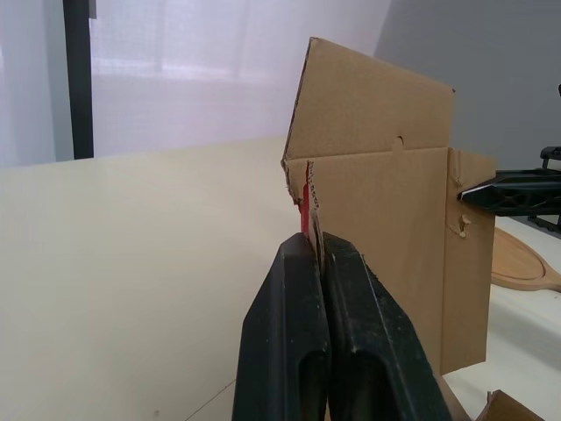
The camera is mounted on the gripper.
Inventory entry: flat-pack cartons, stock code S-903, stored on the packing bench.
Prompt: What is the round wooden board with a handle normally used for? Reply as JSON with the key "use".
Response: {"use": "cutting or serving food"}

Prompt: Tell me the distance from the viewpoint to the wooden peel at (526, 264). Use millimeters. Answer in a sentence.
Response: The depth is 503 mm.

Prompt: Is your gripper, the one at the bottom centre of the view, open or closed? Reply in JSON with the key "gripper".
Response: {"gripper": "closed"}

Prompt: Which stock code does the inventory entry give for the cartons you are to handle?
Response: S-903

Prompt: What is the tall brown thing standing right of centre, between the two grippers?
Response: A piece of cardboard

